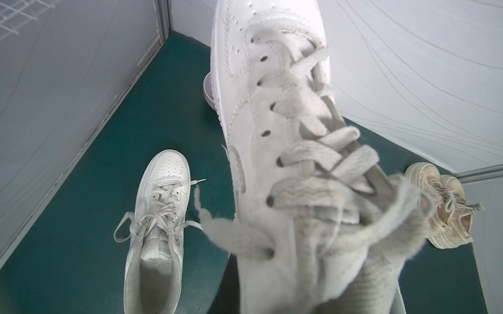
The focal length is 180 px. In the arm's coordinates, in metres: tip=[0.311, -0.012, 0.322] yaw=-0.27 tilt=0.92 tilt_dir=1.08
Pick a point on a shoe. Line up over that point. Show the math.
Shoe: pixel (154, 261)
Spot straight below the gripper: (208, 242)
Offset right in the picture ≈ -0.081 m
Offset up in the picture ≈ -0.020 m
Picture right, in the arm's axes = (cos(yaw), sin(yaw)) = (cos(-0.27), sin(-0.27)) = (0.964, -0.267)
Picture up, in the arm's axes = (-sin(yaw), cos(yaw)) = (0.267, 0.964)
Move = offset right · picture right + offset up · picture up = -0.081 · (0.964, -0.267) + (-0.020) · (0.267, 0.964) = (-0.083, 0.002) m
New position = tip + move = (0.311, -0.012) + (-0.083, 0.002) = (0.228, -0.010) m
Distance to move = √((-0.083)² + 0.002²) = 0.083 m
Already lined up (within 0.02 m)? 0.083 ≥ 0.02, so no
